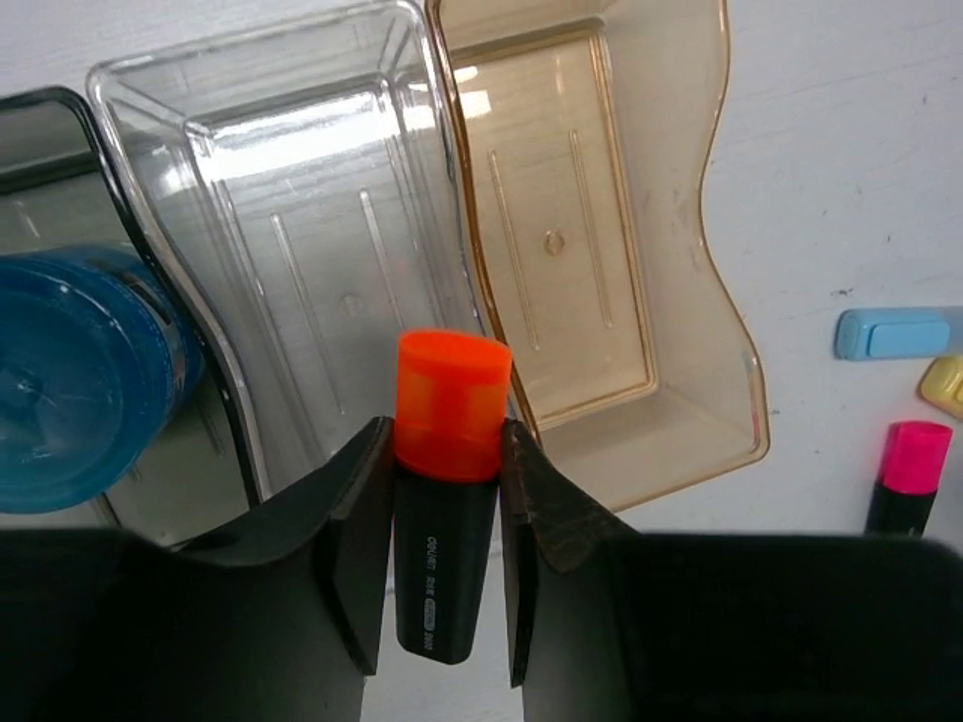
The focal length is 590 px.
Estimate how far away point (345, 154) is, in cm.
20.6
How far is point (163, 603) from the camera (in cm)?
4.1
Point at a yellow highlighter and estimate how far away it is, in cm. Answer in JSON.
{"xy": [941, 387], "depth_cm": 28.1}
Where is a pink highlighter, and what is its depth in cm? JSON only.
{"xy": [918, 444], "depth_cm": 28.2}
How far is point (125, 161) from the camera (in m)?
0.139
